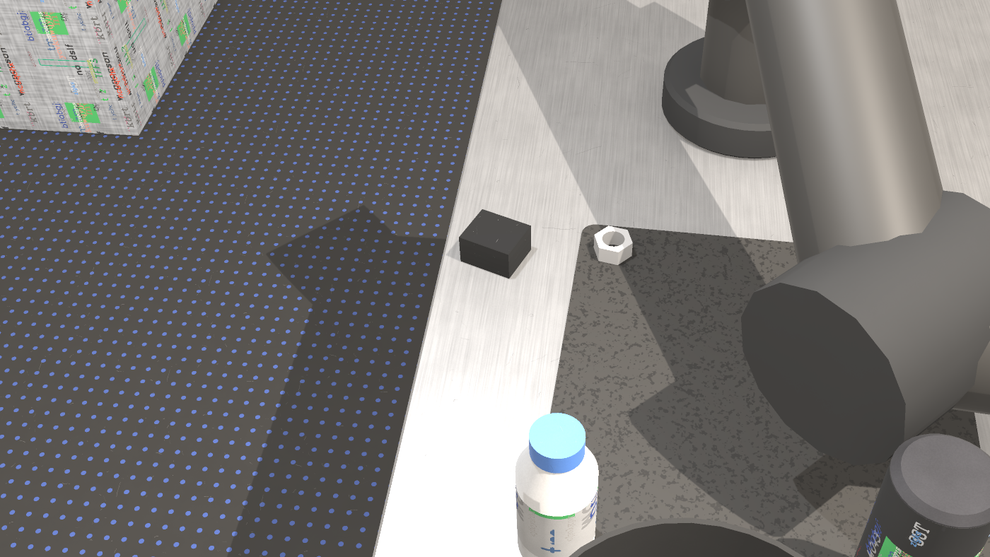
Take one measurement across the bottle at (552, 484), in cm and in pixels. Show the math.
Real size: about 4.4 cm
Edge pixels: (515, 484), (597, 484)
Size in pixels = 597 - 515 = 82 px
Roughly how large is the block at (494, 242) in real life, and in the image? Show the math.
Real size: about 5.0 cm
Edge pixels: (464, 231), (527, 254)
Size in pixels = sqrt((527 - 464)^2 + (254 - 231)^2) = 67 px
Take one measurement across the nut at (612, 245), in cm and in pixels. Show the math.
Real size: about 2.8 cm
Edge pixels: (594, 245), (632, 245)
Size in pixels = 632 - 594 = 38 px
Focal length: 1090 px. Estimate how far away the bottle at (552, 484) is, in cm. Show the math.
Distance from the camera = focal length * real size / size in pixels = 1090 * 4.4 / 82 = 58.5 cm
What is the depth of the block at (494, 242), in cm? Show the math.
Distance from the camera = focal length * real size / size in pixels = 1090 * 5.0 / 67 = 81.3 cm
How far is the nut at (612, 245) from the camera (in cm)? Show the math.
Distance from the camera = focal length * real size / size in pixels = 1090 * 2.8 / 38 = 80.3 cm
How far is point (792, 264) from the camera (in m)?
0.80
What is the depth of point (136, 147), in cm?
218.6
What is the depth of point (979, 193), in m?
0.85
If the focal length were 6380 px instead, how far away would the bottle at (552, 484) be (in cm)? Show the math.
Distance from the camera = focal length * real size / size in pixels = 6380 * 4.4 / 82 = 342.3 cm
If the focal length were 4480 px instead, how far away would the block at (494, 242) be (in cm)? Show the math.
Distance from the camera = focal length * real size / size in pixels = 4480 * 5.0 / 67 = 334.3 cm
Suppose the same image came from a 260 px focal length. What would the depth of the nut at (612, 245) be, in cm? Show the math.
Distance from the camera = focal length * real size / size in pixels = 260 * 2.8 / 38 = 19.2 cm
